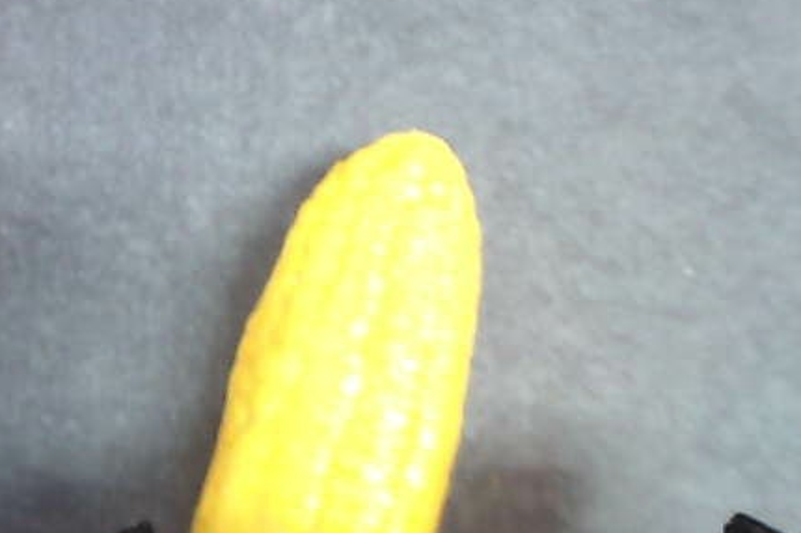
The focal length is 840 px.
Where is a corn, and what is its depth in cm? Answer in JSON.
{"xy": [338, 507], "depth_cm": 12.7}
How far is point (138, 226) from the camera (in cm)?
16.7
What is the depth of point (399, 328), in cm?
13.6
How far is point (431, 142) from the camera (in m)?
0.15
